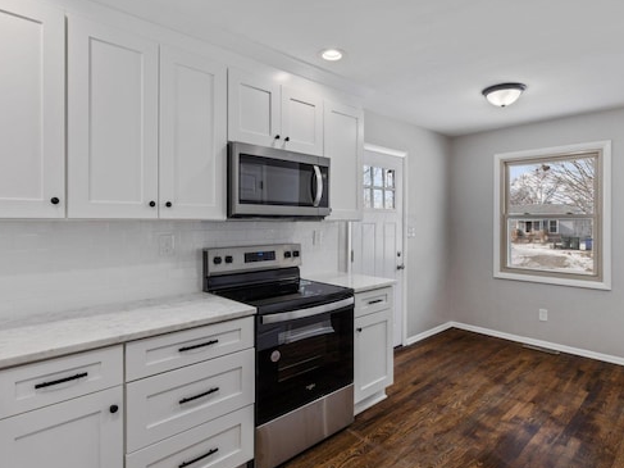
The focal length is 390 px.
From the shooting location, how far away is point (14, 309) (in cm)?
190

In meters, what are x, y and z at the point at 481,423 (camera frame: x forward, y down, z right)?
(2.60, 1.29, 1.15)

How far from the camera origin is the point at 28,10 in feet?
5.39

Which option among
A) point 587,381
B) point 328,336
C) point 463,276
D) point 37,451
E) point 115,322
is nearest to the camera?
point 37,451

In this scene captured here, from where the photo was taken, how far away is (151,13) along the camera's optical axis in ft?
6.35

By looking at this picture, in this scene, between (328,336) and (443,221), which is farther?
(443,221)

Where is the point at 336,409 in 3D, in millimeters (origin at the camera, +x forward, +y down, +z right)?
(2489, 1116, 162)

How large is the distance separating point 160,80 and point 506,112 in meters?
3.12

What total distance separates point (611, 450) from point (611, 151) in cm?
260

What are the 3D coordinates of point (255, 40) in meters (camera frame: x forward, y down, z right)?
(2.27, -1.14, -0.32)

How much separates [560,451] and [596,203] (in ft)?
8.12

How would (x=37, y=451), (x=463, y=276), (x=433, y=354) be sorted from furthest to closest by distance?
(x=463, y=276)
(x=433, y=354)
(x=37, y=451)

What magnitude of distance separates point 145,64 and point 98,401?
1.54 metres

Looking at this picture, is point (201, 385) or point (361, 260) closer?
point (201, 385)

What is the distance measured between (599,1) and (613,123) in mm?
2221

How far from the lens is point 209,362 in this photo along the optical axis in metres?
1.91

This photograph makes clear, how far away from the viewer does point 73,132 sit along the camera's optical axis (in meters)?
1.76

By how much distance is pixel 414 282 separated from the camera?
425 cm

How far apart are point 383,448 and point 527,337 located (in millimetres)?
2593

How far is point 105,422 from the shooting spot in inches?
64.6

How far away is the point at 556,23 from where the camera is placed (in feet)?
6.46

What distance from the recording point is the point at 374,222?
12.5 feet
